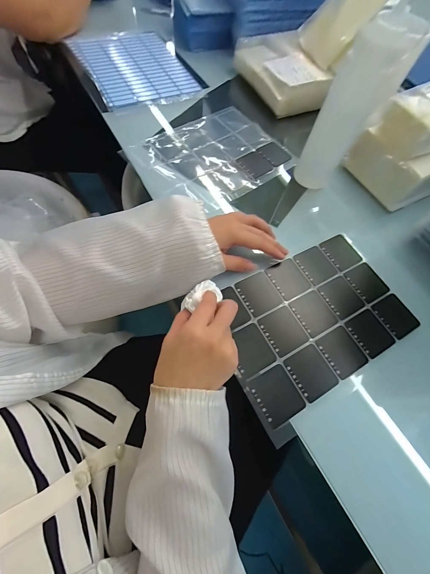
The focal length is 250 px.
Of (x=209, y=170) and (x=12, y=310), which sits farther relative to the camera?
(x=209, y=170)

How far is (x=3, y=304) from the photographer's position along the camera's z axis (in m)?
0.273

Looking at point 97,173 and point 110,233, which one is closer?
point 110,233

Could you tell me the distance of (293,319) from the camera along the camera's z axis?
334 mm

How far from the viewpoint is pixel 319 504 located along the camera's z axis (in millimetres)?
843

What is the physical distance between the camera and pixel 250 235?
33.5cm

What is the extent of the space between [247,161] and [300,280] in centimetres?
24.9

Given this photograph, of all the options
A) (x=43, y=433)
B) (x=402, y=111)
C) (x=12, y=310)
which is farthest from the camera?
(x=402, y=111)

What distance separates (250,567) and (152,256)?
0.859 m

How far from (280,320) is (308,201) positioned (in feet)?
1.079

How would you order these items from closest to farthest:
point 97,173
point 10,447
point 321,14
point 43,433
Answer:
1. point 10,447
2. point 43,433
3. point 321,14
4. point 97,173

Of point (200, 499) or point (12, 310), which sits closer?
point (200, 499)

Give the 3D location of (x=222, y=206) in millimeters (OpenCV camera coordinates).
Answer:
(12, -134, 417)

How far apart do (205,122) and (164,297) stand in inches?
15.05

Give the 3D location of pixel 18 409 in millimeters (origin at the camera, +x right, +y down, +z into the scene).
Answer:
(-186, 116, 236)

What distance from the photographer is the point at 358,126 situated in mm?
353

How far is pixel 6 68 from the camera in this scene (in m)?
0.673

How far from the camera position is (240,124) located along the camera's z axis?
1.640 feet

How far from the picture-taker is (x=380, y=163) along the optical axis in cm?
40.6

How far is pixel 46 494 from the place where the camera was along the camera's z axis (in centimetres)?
20.2

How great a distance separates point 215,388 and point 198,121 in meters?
0.502

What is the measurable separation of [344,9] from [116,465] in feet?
2.637

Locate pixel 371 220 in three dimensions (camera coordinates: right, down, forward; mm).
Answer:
(316, -134, 503)
